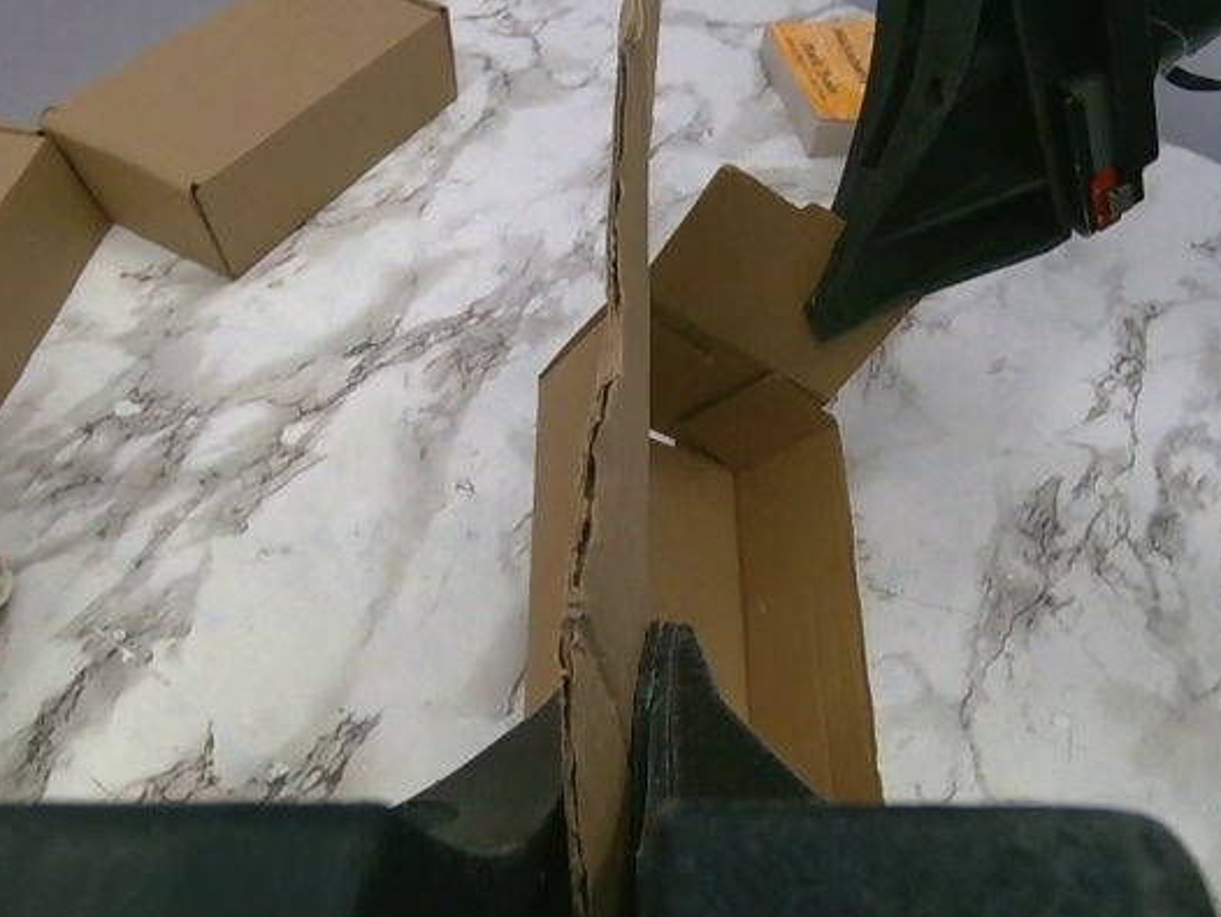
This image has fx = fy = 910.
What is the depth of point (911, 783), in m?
0.332
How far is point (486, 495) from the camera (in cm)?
38.1
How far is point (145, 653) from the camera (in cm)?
33.1
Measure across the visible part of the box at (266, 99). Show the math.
Actual size ≈ 10.6 cm
Opposite edges: (207, 21), (338, 193)
Apparent size = √((338 - 207)² + (193 - 21)²) = 216 px
